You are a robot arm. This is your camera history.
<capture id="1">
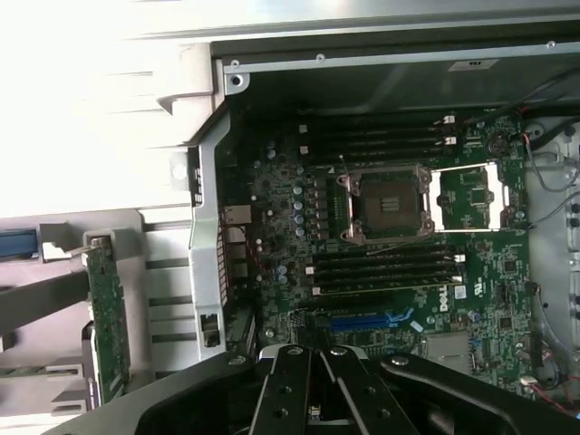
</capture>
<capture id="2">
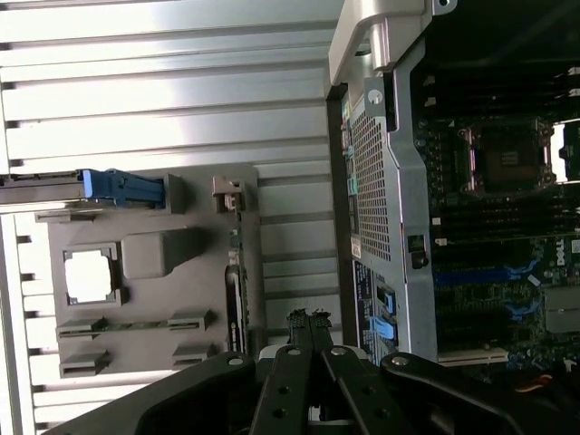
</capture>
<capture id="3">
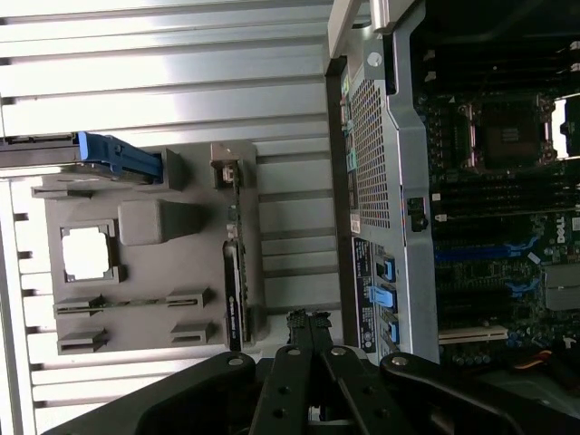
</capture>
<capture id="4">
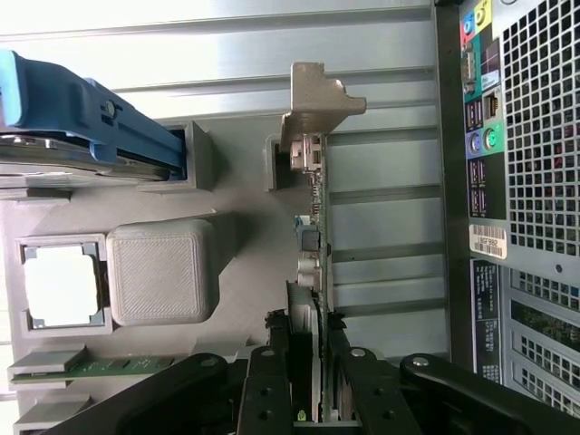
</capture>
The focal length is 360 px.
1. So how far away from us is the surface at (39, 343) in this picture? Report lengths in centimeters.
That's 23.5 cm.
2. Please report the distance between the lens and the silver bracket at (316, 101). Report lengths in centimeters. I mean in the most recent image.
10.9 cm.
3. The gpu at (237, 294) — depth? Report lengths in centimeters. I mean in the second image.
Somewhere near 29.4 cm.
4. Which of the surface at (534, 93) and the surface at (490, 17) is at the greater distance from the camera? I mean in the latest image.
I think the surface at (490, 17).
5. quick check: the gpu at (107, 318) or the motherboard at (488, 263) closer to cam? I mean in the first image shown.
It looks like the gpu is nearer.
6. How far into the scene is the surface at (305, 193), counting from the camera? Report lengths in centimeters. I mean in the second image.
The surface at (305, 193) sits about 37.2 cm away.
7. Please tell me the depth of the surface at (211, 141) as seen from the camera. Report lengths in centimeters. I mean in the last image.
Somewhere near 23.7 cm.
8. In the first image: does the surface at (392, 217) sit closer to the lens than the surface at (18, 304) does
no
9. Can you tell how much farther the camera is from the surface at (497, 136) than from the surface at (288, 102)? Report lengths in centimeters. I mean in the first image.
Looks like 4.9 cm.
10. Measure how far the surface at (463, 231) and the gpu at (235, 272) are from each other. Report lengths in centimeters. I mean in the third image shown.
Somewhere around 22.9 cm.
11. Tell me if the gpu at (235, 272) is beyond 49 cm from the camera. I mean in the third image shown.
no
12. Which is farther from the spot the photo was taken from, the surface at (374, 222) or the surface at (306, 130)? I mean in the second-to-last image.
That's the surface at (306, 130).
